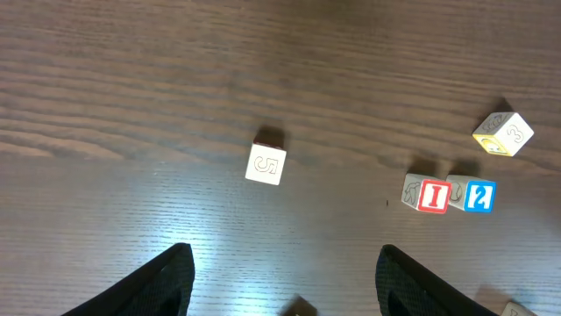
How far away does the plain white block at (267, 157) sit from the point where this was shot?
Around 241 mm

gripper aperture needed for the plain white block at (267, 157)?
Around 29 mm

